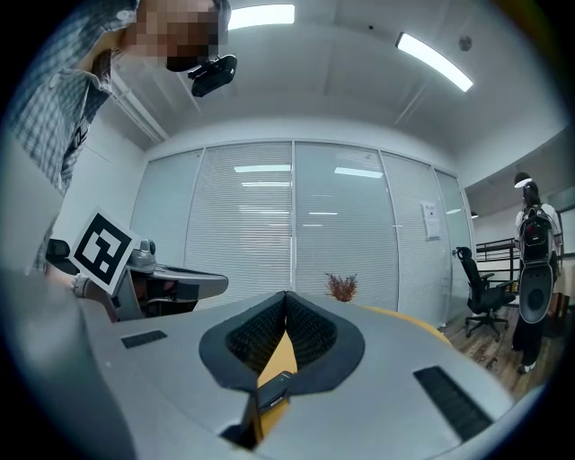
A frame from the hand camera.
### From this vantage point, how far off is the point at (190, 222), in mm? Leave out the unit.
1193

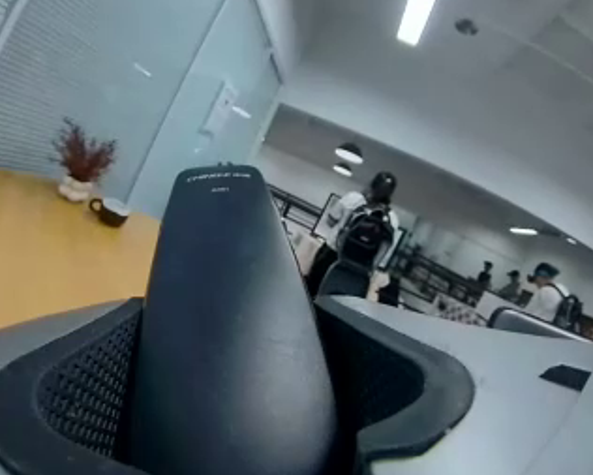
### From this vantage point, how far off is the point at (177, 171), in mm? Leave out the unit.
1920

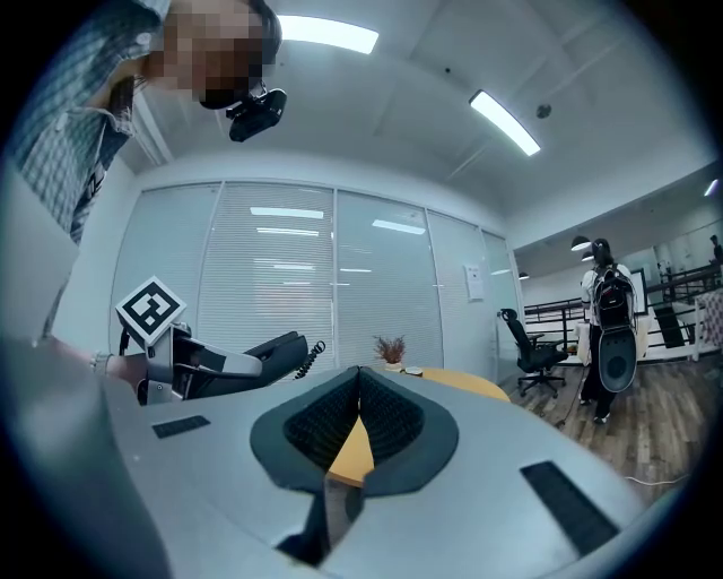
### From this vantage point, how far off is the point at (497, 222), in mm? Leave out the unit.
2389

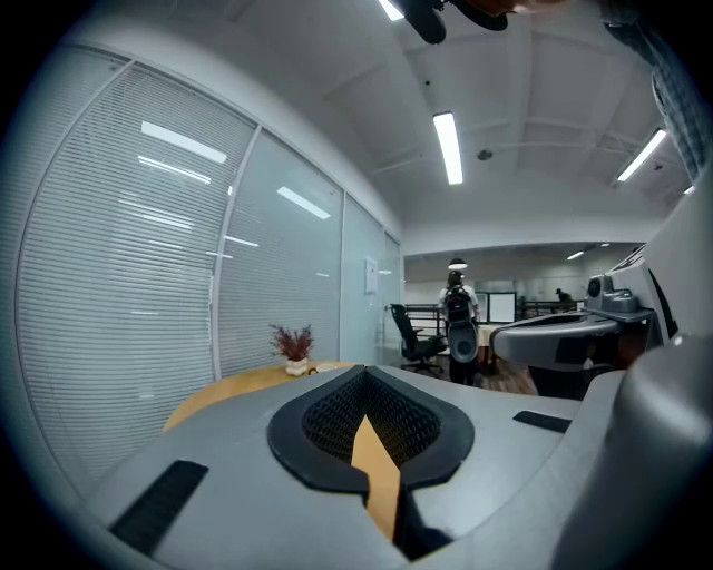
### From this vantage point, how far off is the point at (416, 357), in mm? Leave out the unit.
2015

